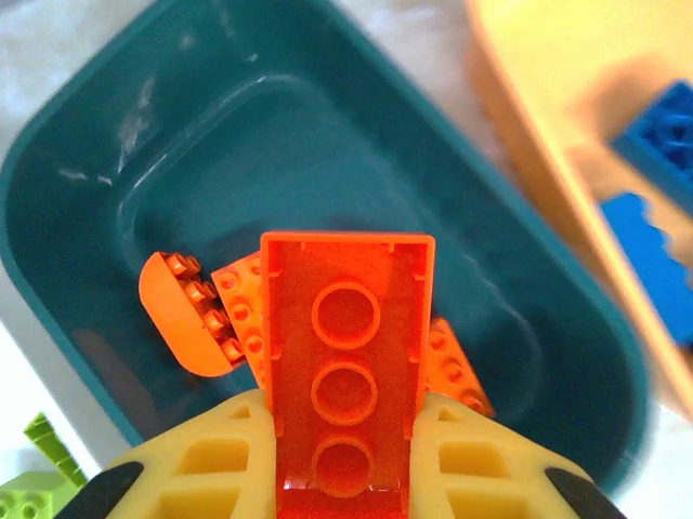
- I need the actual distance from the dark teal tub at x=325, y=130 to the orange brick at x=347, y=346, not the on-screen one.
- 6.2 inches.
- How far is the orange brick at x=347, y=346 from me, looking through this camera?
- 3.1 inches.
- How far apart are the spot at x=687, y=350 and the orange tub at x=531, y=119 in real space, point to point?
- 4.8 inches.
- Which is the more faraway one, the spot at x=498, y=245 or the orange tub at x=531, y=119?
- The spot at x=498, y=245.
